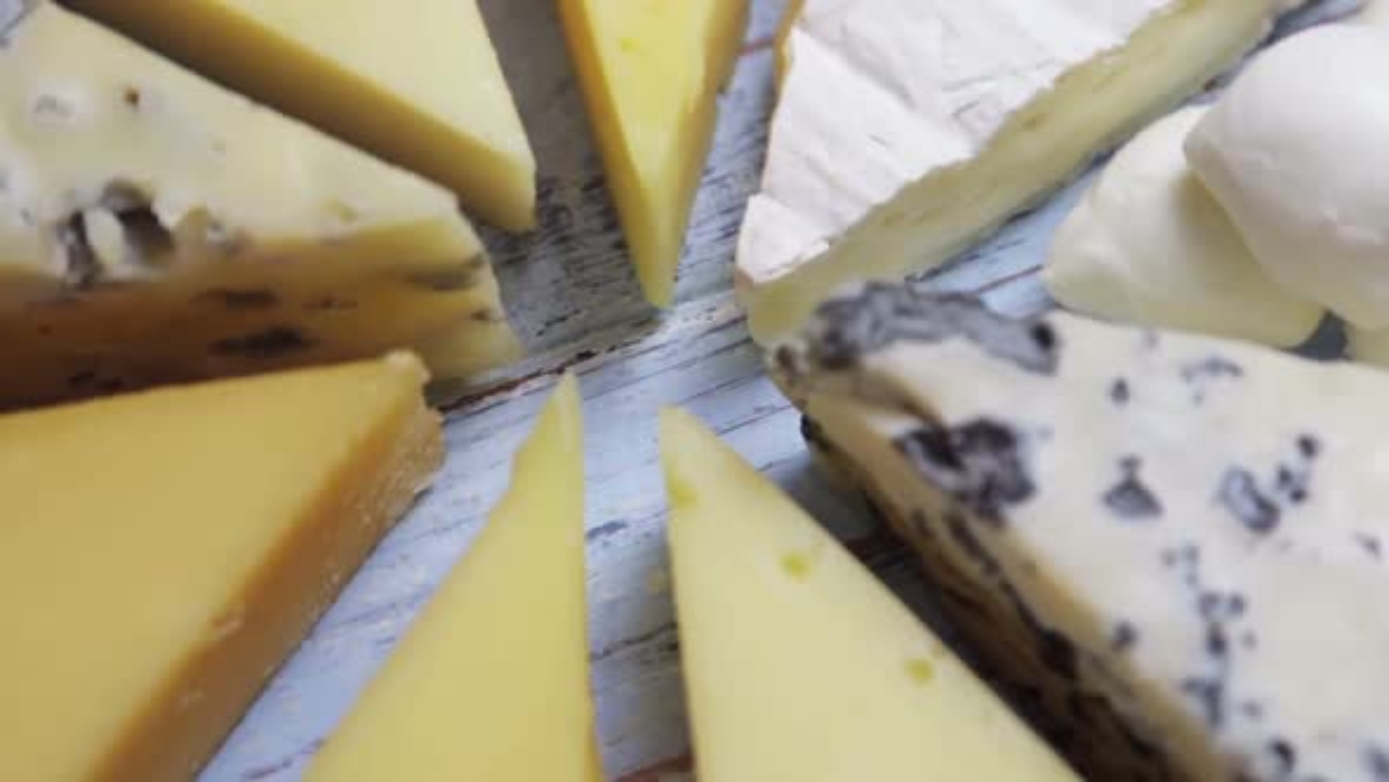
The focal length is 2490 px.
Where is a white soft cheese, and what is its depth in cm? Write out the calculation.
Position in the image: (1168, 250)
Edges: (1086, 194), (1303, 340)
Size in pixels = √((1303 - 1086)² + (340 - 194)²) = 262 px
True size ≈ 2.7 cm
Depth = focal length · true size / size in pixels = 2490 · 2.7 / 262 = 25.7 cm
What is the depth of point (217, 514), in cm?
25.4
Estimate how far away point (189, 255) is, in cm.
25.5
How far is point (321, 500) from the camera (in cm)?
25.7
